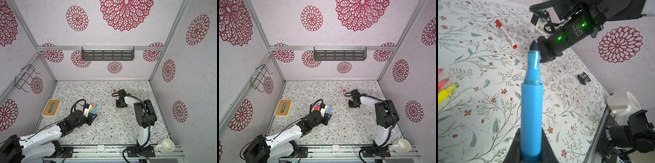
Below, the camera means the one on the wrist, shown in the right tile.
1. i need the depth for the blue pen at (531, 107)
5.7 centimeters
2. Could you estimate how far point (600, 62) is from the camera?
62.9 centimeters
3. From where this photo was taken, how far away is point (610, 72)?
61.4 centimeters
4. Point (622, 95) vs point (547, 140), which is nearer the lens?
Point (547, 140)
